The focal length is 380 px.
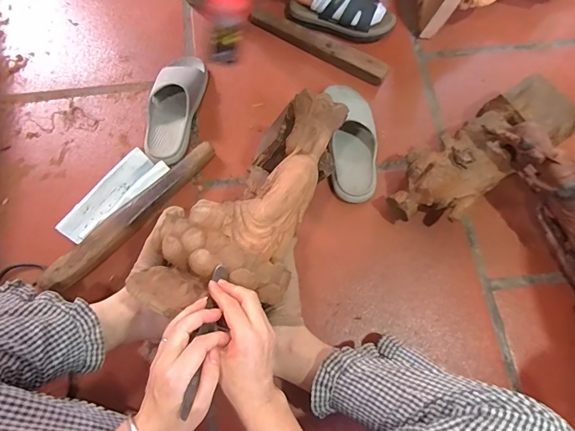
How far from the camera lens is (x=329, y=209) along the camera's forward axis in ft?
2.442

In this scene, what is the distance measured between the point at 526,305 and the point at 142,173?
76.1 centimetres

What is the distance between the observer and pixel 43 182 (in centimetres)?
72.5

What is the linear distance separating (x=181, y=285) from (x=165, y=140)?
376mm

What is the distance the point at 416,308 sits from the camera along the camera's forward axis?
697 millimetres

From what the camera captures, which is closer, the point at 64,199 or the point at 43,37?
the point at 64,199

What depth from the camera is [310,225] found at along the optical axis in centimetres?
73.4

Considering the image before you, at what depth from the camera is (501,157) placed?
27.49 inches

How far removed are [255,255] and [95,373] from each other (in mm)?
377

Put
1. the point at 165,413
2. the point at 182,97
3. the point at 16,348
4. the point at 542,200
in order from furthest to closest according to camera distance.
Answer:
the point at 182,97 > the point at 542,200 > the point at 16,348 > the point at 165,413

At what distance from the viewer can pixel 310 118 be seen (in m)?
0.582

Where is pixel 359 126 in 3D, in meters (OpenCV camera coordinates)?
(0.143, -0.179, 0.772)

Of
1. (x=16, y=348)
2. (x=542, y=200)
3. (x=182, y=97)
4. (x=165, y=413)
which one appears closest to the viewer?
(x=165, y=413)

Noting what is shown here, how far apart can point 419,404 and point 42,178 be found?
2.523ft

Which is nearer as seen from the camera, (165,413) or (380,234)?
(165,413)

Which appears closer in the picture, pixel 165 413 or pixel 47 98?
pixel 165 413

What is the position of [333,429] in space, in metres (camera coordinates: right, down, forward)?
(0.072, 0.339, 0.604)

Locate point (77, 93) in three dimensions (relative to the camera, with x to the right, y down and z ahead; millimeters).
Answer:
(-459, -267, 801)

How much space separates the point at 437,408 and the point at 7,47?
111.0cm

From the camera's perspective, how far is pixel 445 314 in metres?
0.697

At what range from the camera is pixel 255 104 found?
0.822 metres

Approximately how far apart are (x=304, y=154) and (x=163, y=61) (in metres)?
0.494

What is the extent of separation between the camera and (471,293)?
710 mm
